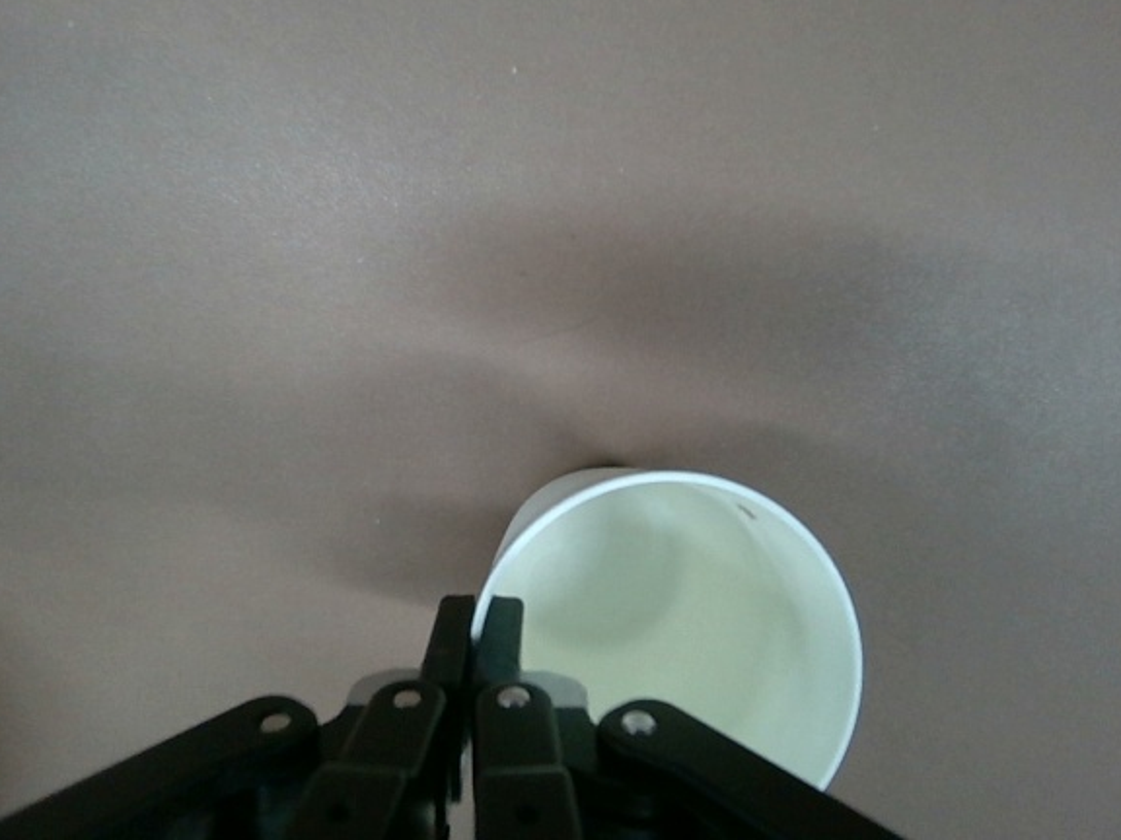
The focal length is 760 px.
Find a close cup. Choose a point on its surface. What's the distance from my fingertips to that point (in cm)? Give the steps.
Where the fingertips would meet: at (478, 666), depth ≈ 16.4 cm
Close cup: at (668, 586), depth ≈ 21.7 cm
Ahead = object depth - fingertip depth = 21.7 - 16.4 = 5.3 cm
Right of the fingertips ≈ 5.1 cm
Down from the fingertips ≈ -0.3 cm
Total distance = √(ahead² + right² + down²) = √(5.3² + 5.1² + (-0.3)²) = 7.4 cm
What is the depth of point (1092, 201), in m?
0.208
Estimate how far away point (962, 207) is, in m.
0.210
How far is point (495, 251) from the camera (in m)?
0.216
